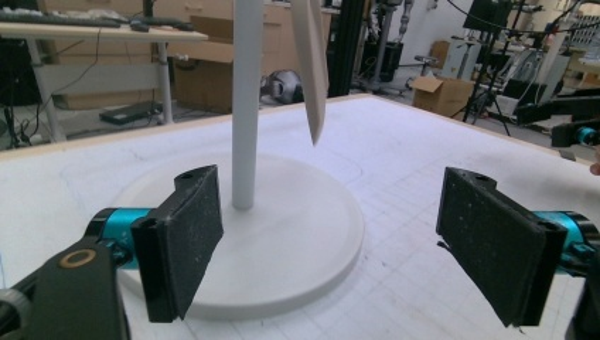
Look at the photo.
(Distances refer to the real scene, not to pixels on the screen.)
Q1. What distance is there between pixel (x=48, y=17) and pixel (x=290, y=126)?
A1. I'd say 1.432 metres.

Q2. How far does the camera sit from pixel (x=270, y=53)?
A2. Maybe 2.999 metres.

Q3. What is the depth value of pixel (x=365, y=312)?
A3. Roughly 0.197 metres.

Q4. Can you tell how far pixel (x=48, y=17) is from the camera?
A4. Pixel (x=48, y=17) sits about 1.283 metres away.

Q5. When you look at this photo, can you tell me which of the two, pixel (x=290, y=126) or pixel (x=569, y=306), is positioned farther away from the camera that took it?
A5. Pixel (x=290, y=126) is deeper.

